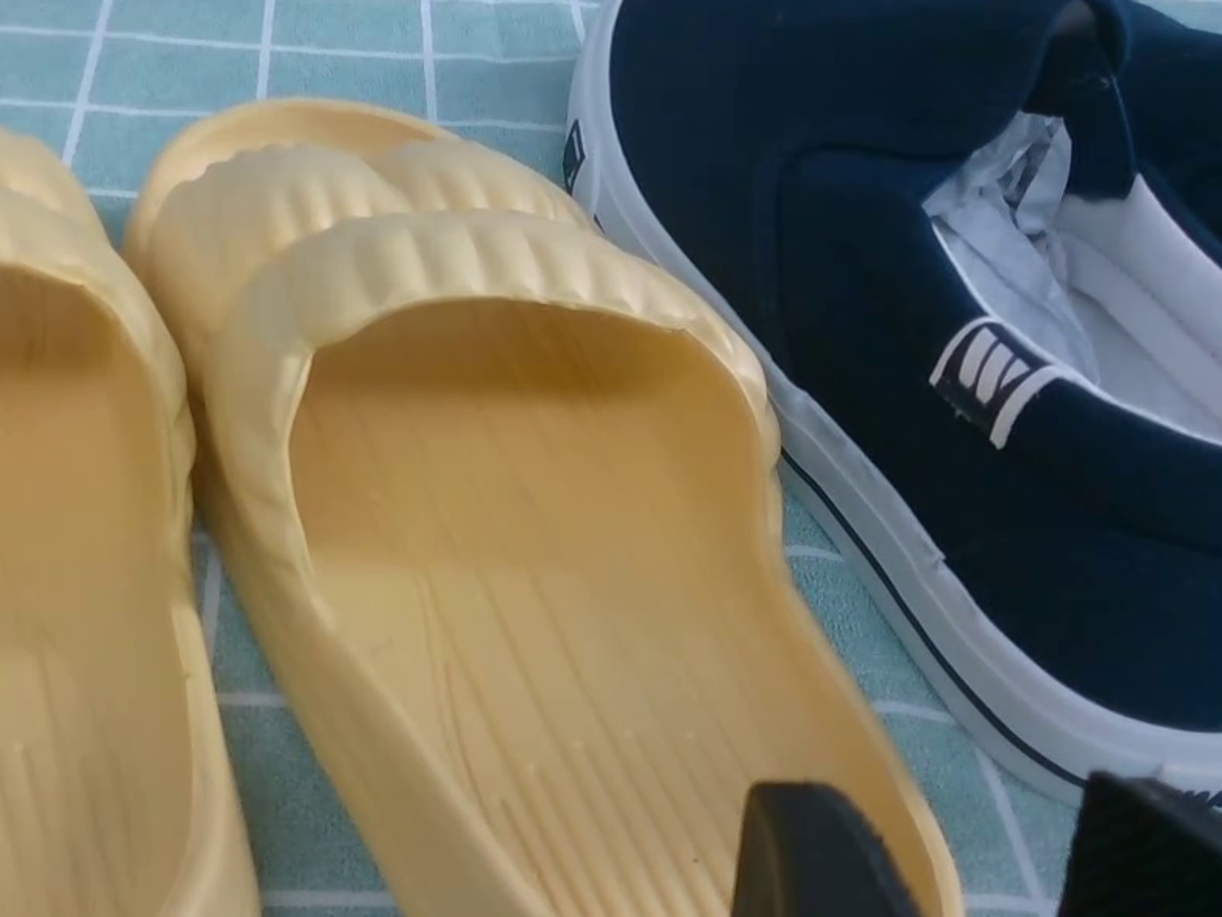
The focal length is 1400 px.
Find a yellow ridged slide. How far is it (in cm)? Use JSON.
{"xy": [490, 504], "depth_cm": 29.2}
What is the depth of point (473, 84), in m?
0.47
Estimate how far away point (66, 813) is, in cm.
23.0
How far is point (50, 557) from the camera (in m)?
0.27
